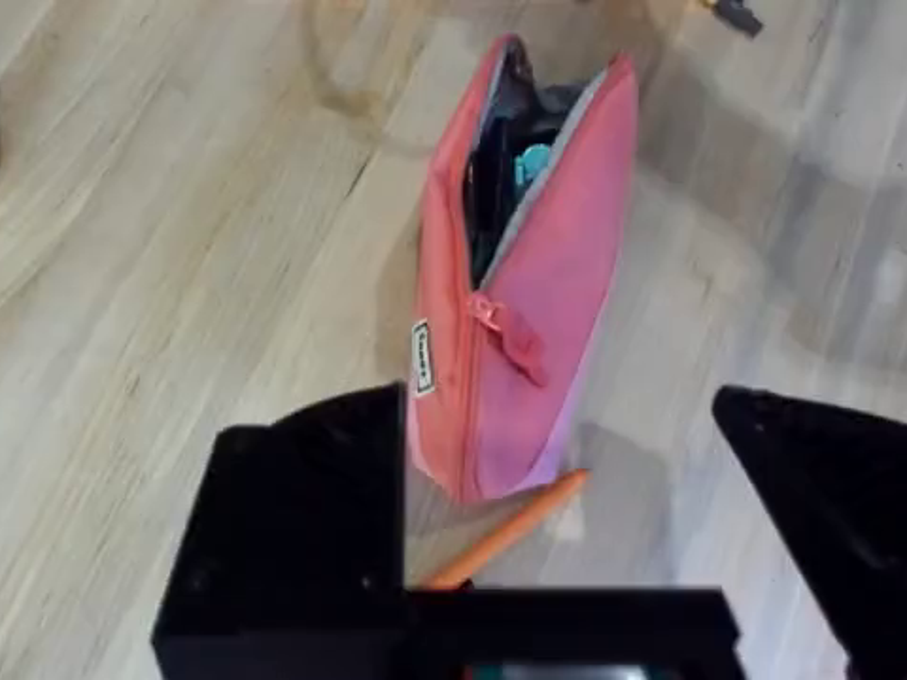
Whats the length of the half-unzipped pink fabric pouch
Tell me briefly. Roughly 22.6 centimeters.
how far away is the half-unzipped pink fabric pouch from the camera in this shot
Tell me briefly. Estimated at 31.5 centimeters.
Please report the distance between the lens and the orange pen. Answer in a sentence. It's 35.2 centimeters away.
